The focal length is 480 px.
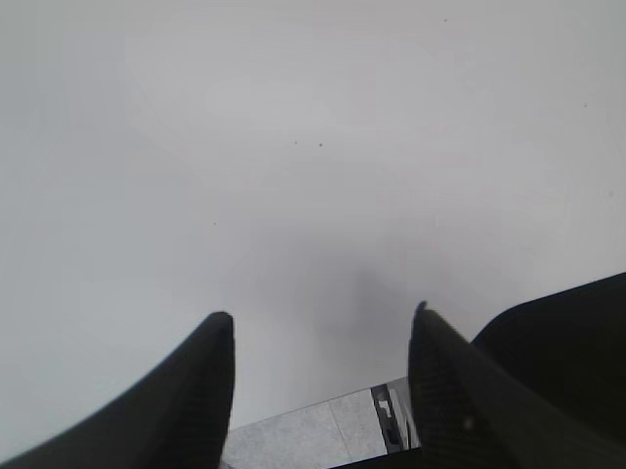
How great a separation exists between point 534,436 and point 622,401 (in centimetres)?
29.8

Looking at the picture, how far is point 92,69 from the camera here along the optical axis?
0.28 m

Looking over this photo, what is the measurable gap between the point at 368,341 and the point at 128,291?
15.4 cm

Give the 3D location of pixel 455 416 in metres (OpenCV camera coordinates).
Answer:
(0.026, 0.033, 0.090)

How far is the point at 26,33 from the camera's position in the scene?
27.8 centimetres

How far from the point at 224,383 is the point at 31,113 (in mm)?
253

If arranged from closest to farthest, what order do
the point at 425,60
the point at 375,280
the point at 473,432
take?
the point at 473,432 → the point at 425,60 → the point at 375,280

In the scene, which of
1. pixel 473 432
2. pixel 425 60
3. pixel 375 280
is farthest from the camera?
pixel 375 280

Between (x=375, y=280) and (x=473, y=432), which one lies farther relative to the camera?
(x=375, y=280)

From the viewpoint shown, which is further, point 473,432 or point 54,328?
point 54,328

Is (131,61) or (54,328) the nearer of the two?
(131,61)

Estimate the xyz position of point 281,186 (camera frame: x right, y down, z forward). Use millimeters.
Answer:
(-19, -29, 292)

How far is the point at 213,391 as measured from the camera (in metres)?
0.10

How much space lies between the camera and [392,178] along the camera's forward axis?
0.954 ft

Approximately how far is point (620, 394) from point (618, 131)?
0.534ft

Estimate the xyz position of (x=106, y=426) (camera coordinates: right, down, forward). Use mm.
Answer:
(-30, 28, 73)

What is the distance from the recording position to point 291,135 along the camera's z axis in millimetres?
287

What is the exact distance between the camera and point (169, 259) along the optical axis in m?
0.30

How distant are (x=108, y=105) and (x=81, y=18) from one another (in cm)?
5.1

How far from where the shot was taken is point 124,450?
0.07 meters

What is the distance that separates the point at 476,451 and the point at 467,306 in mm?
235

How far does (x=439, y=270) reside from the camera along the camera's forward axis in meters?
0.30

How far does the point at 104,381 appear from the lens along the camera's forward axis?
0.31m
